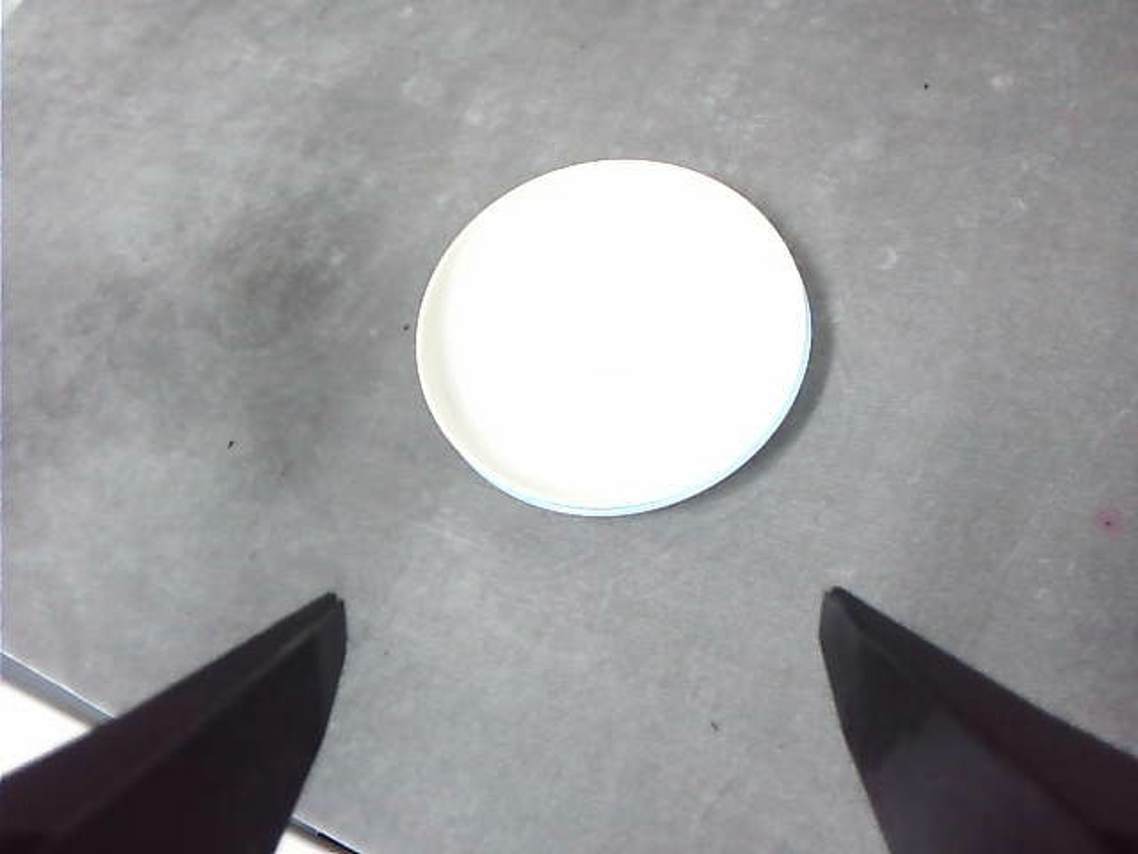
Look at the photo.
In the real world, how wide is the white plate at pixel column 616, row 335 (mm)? 204 mm
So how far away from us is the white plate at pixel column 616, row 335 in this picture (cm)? 44.4 cm
